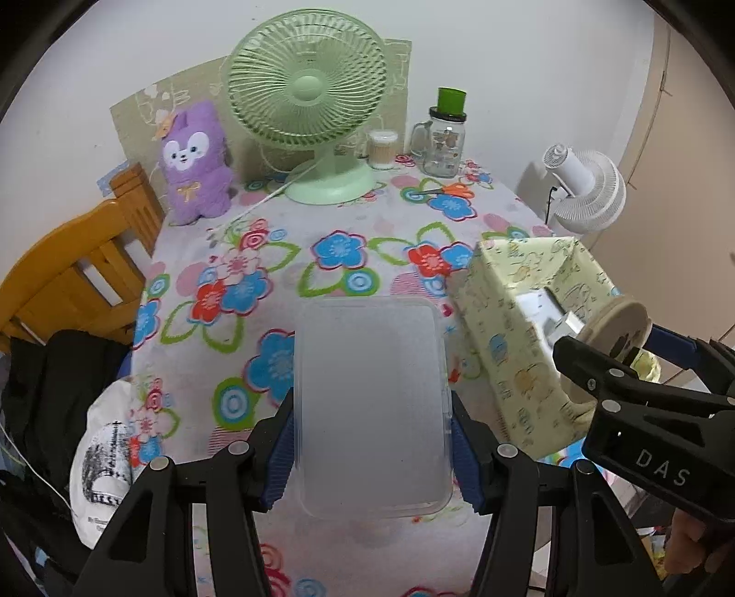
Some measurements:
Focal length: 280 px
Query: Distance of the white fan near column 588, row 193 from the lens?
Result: approximately 57.9cm
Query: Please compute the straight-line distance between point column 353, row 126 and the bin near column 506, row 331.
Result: approximately 34.0cm
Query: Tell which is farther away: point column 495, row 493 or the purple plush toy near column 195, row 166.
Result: the purple plush toy near column 195, row 166
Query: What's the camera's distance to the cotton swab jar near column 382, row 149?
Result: approximately 49.2cm
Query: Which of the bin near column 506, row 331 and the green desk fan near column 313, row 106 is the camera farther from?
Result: the green desk fan
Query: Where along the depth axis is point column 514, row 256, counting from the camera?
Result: approximately 27.0cm
